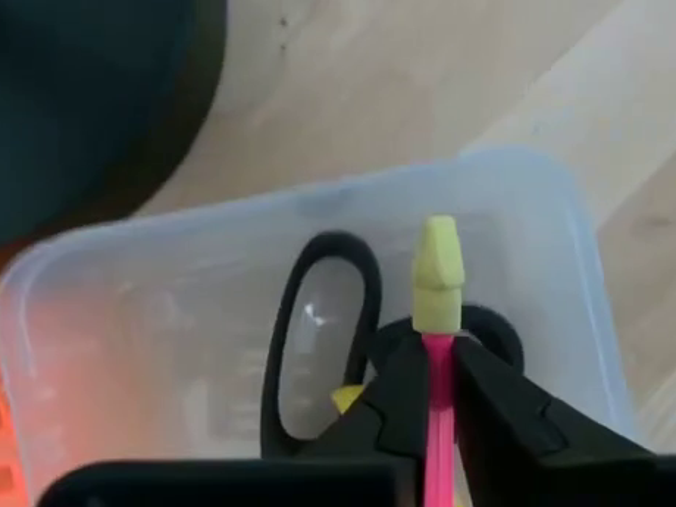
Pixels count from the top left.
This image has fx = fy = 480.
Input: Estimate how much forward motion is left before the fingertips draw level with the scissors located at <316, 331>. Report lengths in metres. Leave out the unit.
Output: 0.021
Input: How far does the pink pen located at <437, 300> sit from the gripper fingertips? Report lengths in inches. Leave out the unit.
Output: 0.8
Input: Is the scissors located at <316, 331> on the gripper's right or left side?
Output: left
